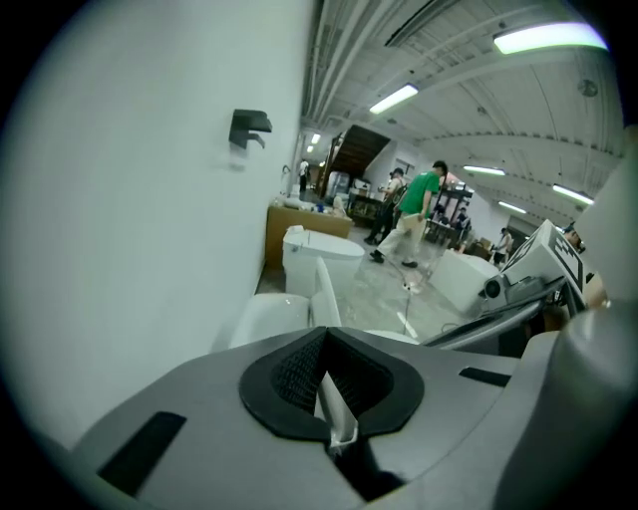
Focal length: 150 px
Input: What is the range offset of pixel column 429, row 303 behind the dark bracket at column 250, row 127? Use a full sentence.
Output: The extra depth of pixel column 429, row 303 over the dark bracket at column 250, row 127 is 1108 millimeters.
Input: Depth reading at pixel column 358, row 229? Use a full sentence.
Output: In camera coordinates, pixel column 358, row 229 has a depth of 3790 millimeters.
Input: Which of pixel column 215, row 147 and pixel column 205, row 289 is at the front, depth-wise? Use a full sentence.
Output: Out of pixel column 215, row 147 and pixel column 205, row 289, closest to the camera is pixel column 215, row 147.
Input: Give me the range from the camera to pixel column 276, row 348. Use a full sentence.
Output: Pixel column 276, row 348 has a depth from the camera of 70 millimeters.
Input: How far away from the viewer does pixel column 366, row 200 sit? Use a full sentence.
Output: Pixel column 366, row 200 lies at roughly 3772 millimeters from the camera.
Input: Compute the depth of pixel column 215, row 230 in camera coordinates. Use a full sentence.
Output: Looking through the camera, pixel column 215, row 230 is about 392 millimeters away.
Input: Using depth, how far is pixel column 429, row 303 from the dark bracket at column 250, row 127? Use a full sentence.
Output: Pixel column 429, row 303 and the dark bracket at column 250, row 127 sit about 2155 millimeters from each other.
